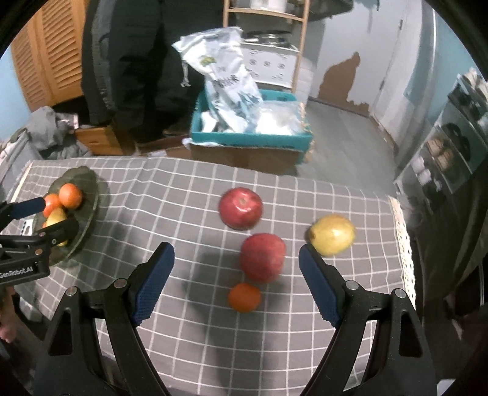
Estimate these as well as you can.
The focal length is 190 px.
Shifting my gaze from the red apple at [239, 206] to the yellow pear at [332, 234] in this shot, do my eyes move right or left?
right

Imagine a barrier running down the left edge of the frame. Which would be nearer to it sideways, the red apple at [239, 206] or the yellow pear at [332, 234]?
the red apple

